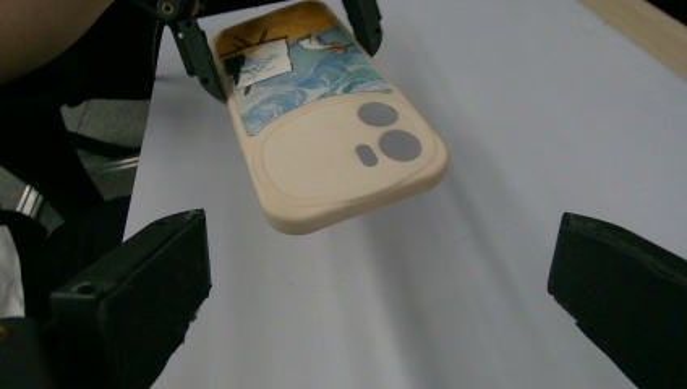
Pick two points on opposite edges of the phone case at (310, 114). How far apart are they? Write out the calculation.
Physical span ≈ 7.3 cm
Edges: (240, 140), (392, 84)
Apparent span = √((392 − 240)² + (140 − 84)²) = 162 px
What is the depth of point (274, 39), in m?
0.19
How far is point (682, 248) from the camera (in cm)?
22.2
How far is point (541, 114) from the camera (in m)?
0.30
